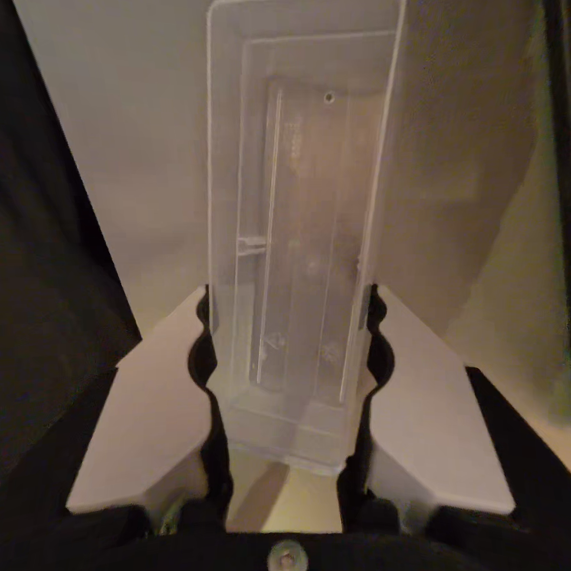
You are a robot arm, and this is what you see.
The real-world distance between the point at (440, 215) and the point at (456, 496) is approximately 11.6 centimetres.
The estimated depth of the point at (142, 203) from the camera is 16.0 centimetres.
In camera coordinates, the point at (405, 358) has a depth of 9.1 centimetres.
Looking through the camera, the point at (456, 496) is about 5.8 centimetres away.
